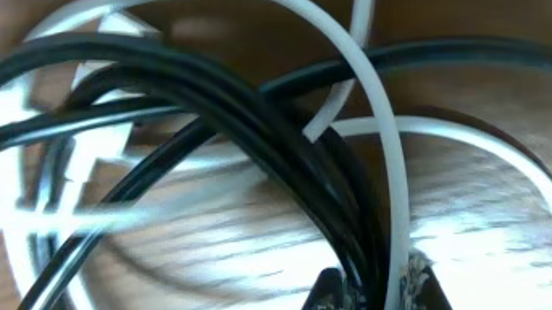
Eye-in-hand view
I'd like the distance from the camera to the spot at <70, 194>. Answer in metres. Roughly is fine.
0.12 meters
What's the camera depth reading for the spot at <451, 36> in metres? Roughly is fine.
0.10 meters
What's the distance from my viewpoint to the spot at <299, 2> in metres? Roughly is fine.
0.09 meters
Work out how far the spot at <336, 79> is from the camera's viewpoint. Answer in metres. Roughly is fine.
0.10 meters
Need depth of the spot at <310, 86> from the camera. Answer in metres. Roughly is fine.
0.10 meters
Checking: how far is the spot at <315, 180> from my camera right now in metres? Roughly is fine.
0.10 meters
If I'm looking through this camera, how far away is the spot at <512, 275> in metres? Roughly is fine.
0.11 meters
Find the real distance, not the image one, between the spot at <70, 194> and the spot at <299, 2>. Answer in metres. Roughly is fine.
0.06 meters
